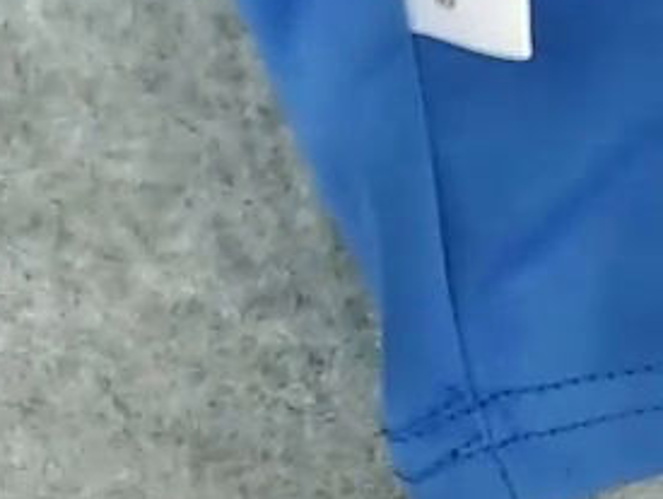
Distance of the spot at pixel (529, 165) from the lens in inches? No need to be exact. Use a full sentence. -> The z-distance from the camera to the spot at pixel (529, 165) is 5 in.
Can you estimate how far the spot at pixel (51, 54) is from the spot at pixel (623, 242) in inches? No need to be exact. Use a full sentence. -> Measured in 3D, the distance from the spot at pixel (623, 242) to the spot at pixel (51, 54) is 3 in.
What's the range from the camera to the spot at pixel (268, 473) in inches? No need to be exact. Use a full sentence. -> From the viewpoint of this photo, the spot at pixel (268, 473) is 7 in away.
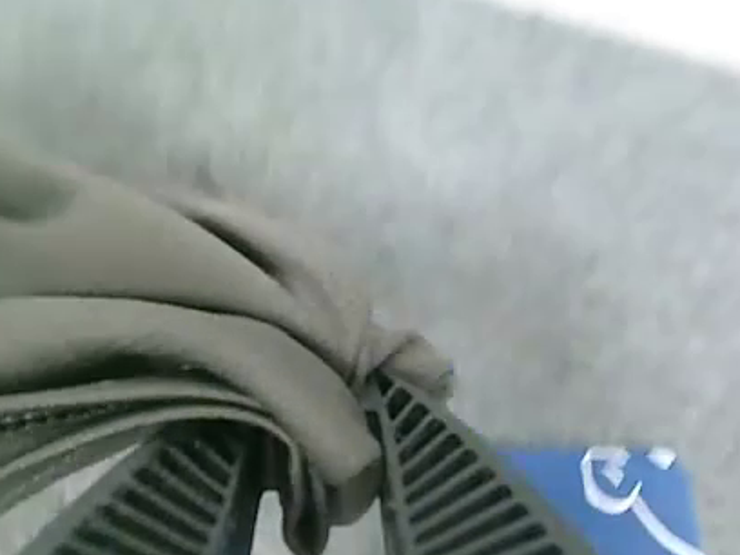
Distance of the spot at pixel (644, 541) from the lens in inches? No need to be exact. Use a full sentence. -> The z-distance from the camera to the spot at pixel (644, 541) is 14 in.
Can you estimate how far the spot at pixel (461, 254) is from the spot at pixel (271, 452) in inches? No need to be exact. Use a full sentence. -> Measured in 3D, the distance from the spot at pixel (271, 452) to the spot at pixel (461, 254) is 12 in.
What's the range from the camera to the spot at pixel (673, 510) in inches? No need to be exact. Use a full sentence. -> From the viewpoint of this photo, the spot at pixel (673, 510) is 14 in away.
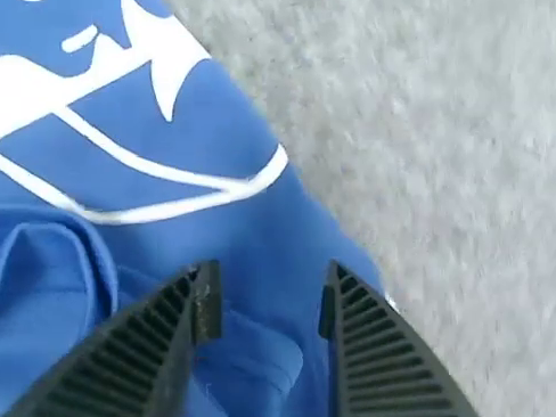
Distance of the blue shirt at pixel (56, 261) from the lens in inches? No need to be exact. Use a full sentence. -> The z-distance from the camera to the blue shirt at pixel (56, 261) is 5 in.
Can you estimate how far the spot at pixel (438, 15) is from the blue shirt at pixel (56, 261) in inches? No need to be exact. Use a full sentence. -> Measured in 3D, the distance from the blue shirt at pixel (56, 261) to the spot at pixel (438, 15) is 8 in.
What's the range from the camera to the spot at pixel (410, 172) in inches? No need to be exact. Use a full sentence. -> From the viewpoint of this photo, the spot at pixel (410, 172) is 9 in away.
